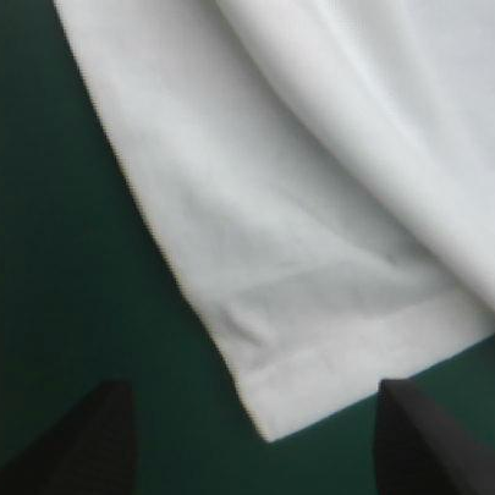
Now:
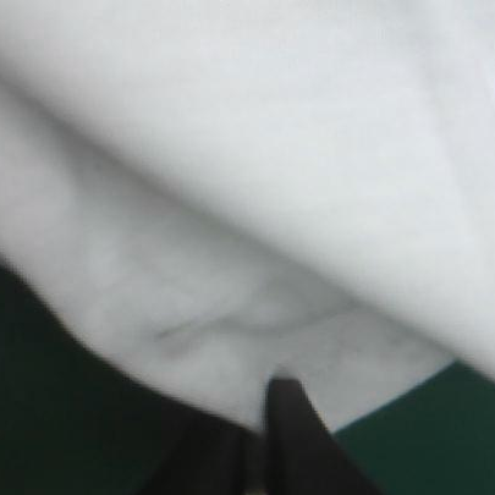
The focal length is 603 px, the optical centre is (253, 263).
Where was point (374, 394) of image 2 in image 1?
[413, 357]
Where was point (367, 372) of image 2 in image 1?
[410, 341]
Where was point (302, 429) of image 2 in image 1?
on the gripper
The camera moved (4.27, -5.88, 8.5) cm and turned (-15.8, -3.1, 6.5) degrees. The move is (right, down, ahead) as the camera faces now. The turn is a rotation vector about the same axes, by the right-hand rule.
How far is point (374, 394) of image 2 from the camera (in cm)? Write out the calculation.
Same point in image 1: (413, 357)
Lens distortion: small
Without the rotation = (413, 357) rotated by (15.8, 3.1, -6.5) degrees = (449, 169)
Shift in y = 169 - 394 = -225 px
Pixels from centre = 169 - 263 = -94 px
Depth = (focal length · move down - pixels from centre · move ahead) / shift = (603 · (-5.88) - (-94) · 8.5) / (-225) = (-3545.64 - (-799)) / (-225) = -2746.64 / (-225) = 12.2 cm
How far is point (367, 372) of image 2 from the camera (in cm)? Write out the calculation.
Same point in image 1: (410, 341)
Lens distortion: small
Without the rotation = (410, 341) rotated by (15.8, 3.1, -6.5) degrees = (445, 153)
Shift in y = 153 - 372 = -219 px
Pixels from centre = 153 - 263 = -110 px
Depth = (focal length · move down - pixels from centre · move ahead) / shift = (603 · (-5.88) - (-110) · 8.5) / (-219) = (-3545.64 - (-935)) / (-219) = -2610.64 / (-219) = 11.9 cm
